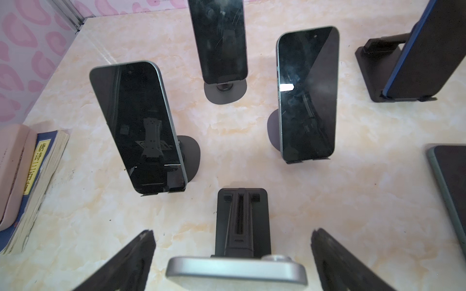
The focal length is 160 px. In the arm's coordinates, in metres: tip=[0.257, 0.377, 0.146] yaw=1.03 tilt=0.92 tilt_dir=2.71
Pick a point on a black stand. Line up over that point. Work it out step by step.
Black stand: at (241, 222)
Going straight down, the gripper lands at: (240, 234)
Offset right in the picture ~ 0.000 m
Offset up in the picture ~ 0.010 m
Picture right, in the arm's axes = (cos(yaw), sin(yaw)) = (cos(1.03), sin(1.03)) = (0.515, 0.857)
Picture up, in the arm's axes = (-sin(yaw), cos(yaw)) = (-0.857, 0.515)
Move = offset right * picture right + offset up * picture up = 0.000 * (0.515, 0.857) + 0.010 * (-0.857, 0.515) = (-0.009, 0.005) m
Goal = tip + move = (0.257, 0.377) + (-0.009, 0.005) = (0.248, 0.382) m
Length of the move = sqrt((-0.009)**2 + 0.005**2) = 0.010 m
Already lined up (within 0.02 m)? 0.010 < 0.02, so yes
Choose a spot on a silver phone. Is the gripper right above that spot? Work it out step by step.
Silver phone: at (236, 273)
Going straight down, the gripper lands at: (240, 234)
Offset right in the picture ~ 0.005 m, ignoring height (the point only appears left of the landing spot because of the viewpoint)
Offset up in the picture ~ -0.013 m
Picture right, in the arm's axes = (cos(yaw), sin(yaw)) = (cos(1.03), sin(1.03)) = (0.515, 0.857)
Picture up, in the arm's axes = (-sin(yaw), cos(yaw)) = (-0.857, 0.515)
Move = offset right * picture right + offset up * picture up = 0.005 * (0.515, 0.857) + (-0.013) * (-0.857, 0.515) = (0.014, -0.002) m
Goal = tip + move = (0.257, 0.377) + (0.014, -0.002) = (0.271, 0.375) m
Length of the move = sqrt(0.014**2 + (-0.002)**2) = 0.014 m
Lined up (within 0.02 m)? 0.014 < 0.02, so yes
